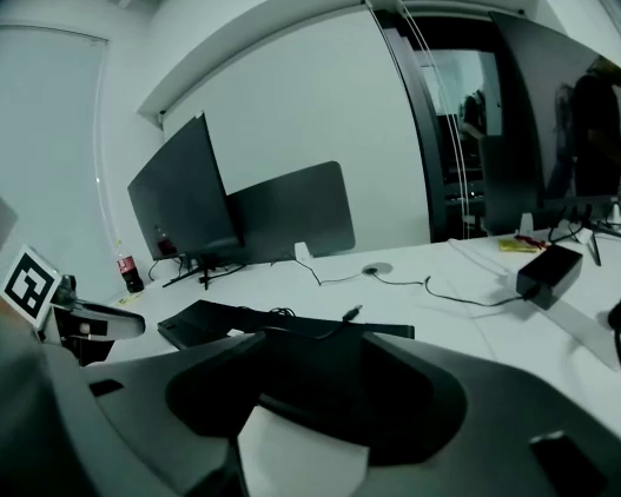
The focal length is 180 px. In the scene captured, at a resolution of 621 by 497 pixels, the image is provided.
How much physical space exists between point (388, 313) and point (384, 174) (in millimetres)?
514

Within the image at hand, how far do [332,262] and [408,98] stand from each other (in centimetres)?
68.5

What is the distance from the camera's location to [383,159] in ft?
1.84

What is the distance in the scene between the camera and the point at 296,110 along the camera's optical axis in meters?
0.59

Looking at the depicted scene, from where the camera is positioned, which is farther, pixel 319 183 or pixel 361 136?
pixel 361 136

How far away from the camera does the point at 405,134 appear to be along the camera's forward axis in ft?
1.68

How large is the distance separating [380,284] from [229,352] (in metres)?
0.29

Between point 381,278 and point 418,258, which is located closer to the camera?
point 381,278

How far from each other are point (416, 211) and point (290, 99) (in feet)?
2.12

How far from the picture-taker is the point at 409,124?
0.50 m

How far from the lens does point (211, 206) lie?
1.435 feet

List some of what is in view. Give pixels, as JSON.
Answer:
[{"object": "black power adapter", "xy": [549, 269]}]

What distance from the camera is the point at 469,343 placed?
0.14 metres

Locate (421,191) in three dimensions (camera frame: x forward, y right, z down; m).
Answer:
(0.555, 0.391, -0.203)

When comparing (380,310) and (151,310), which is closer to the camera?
(380,310)

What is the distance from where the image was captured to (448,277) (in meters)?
0.27

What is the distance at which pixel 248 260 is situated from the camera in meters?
0.62

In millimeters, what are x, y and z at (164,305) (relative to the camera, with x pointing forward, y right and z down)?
(431, -434, 169)
